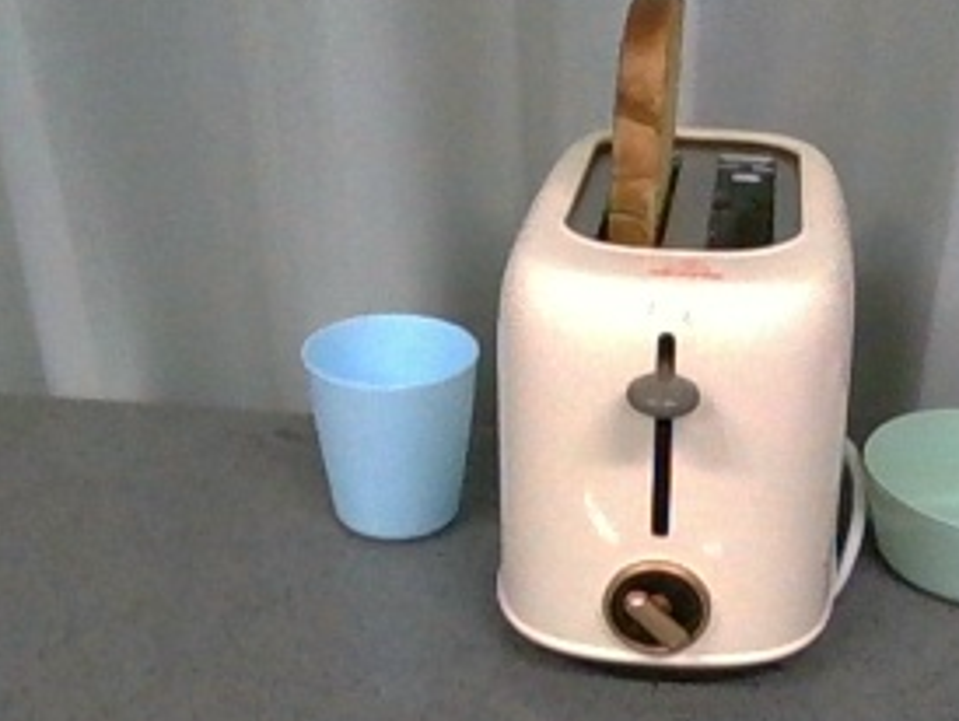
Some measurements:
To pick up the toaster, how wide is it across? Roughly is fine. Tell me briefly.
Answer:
The toaster has a width of 12 centimeters.
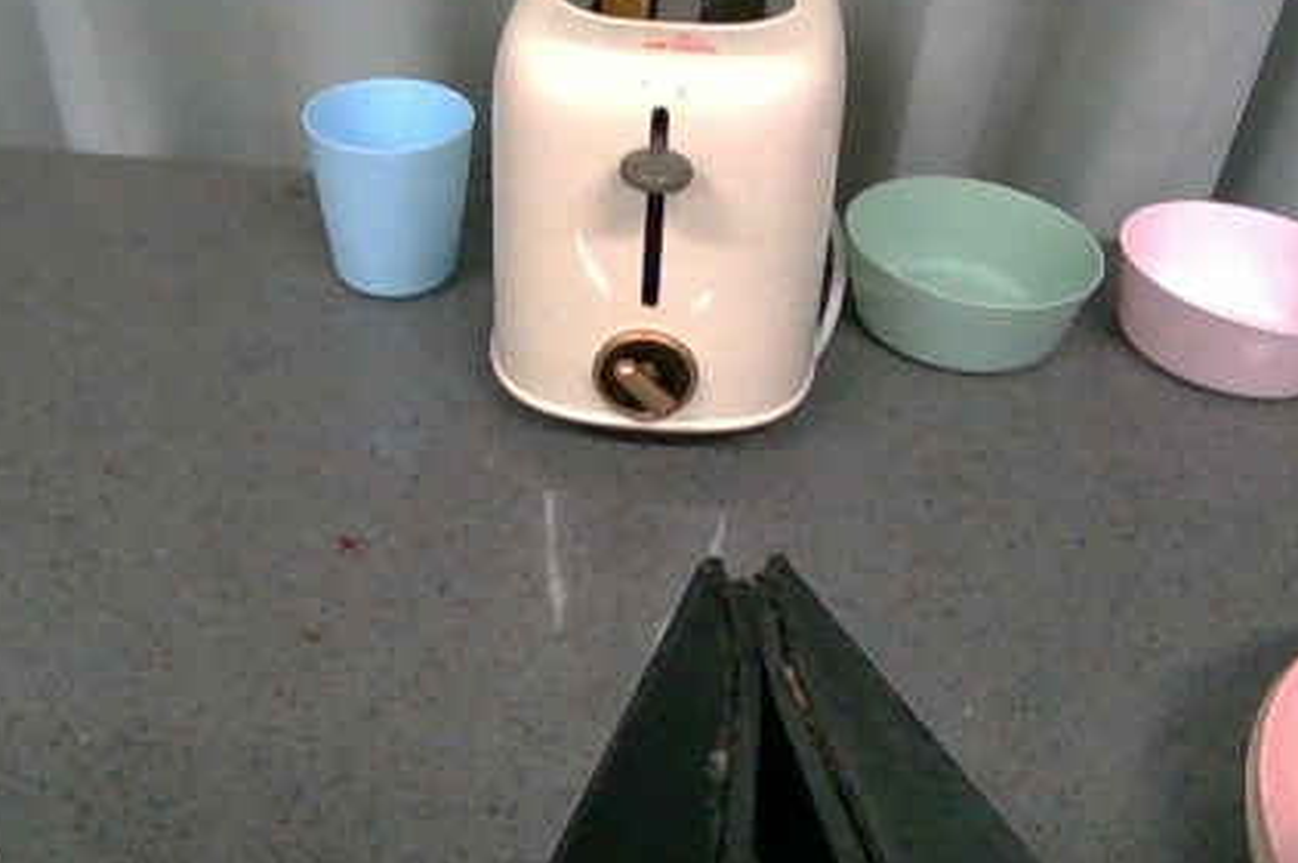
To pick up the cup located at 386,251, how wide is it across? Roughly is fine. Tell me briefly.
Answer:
The cup located at 386,251 has a width of 6 centimeters.
